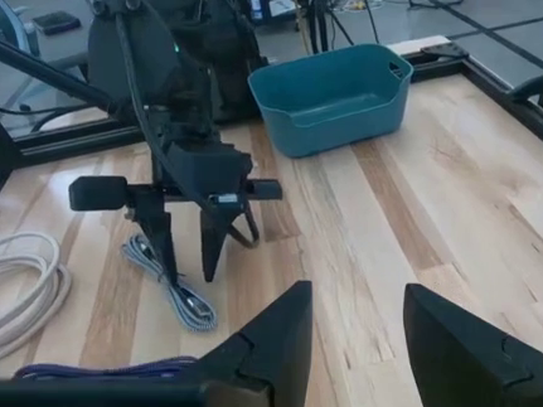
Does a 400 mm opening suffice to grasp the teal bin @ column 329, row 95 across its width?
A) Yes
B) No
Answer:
A
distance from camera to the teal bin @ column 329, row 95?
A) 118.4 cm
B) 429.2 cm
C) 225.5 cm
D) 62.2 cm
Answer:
D
